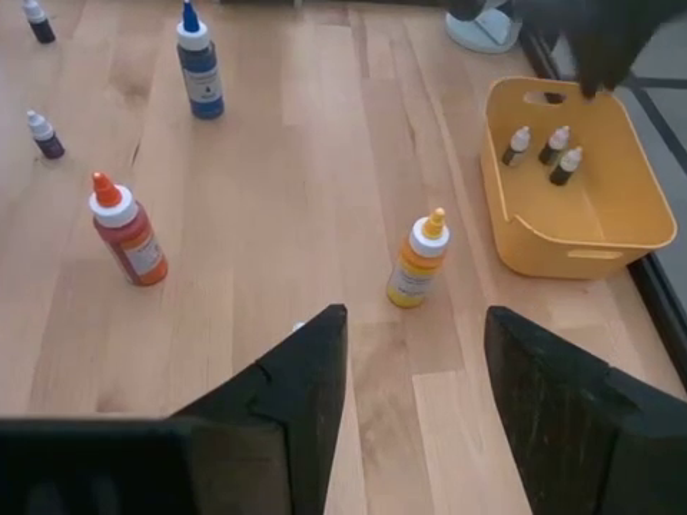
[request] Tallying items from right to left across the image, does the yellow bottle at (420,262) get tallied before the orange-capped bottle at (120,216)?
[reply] yes
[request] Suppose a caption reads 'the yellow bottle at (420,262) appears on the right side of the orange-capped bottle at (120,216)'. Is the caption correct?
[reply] yes
